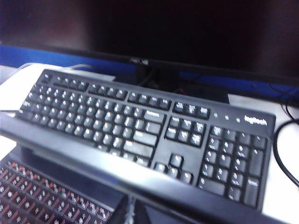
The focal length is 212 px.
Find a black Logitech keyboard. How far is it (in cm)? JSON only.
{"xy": [149, 126], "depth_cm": 32.9}
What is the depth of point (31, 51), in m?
0.56
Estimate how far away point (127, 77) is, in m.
0.48
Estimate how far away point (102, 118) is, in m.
0.35
